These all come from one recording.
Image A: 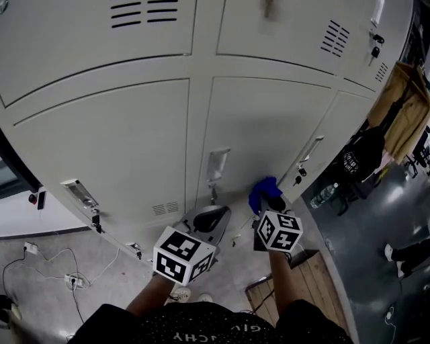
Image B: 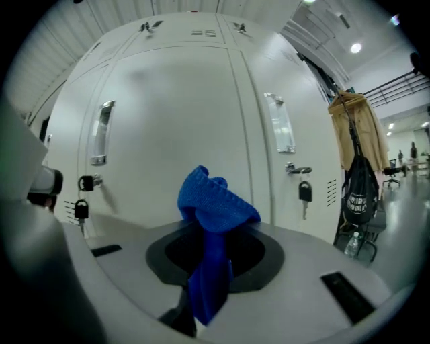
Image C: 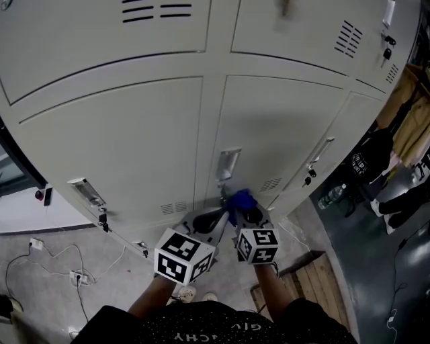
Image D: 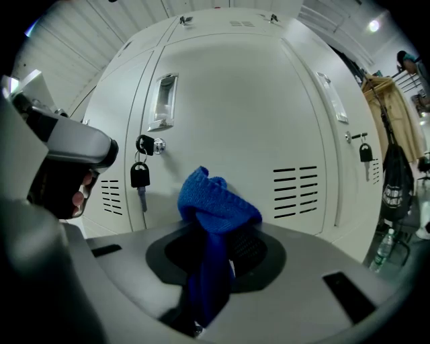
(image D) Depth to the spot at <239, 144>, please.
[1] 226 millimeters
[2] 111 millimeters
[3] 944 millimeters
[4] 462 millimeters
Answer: 2
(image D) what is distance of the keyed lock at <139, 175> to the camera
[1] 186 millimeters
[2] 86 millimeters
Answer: 2
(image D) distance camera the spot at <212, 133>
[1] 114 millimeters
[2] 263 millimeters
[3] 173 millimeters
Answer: 1
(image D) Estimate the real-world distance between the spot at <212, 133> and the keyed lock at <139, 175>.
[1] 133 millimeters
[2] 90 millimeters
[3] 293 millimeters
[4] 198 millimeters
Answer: 2
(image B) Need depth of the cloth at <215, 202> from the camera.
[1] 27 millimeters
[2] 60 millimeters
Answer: 2
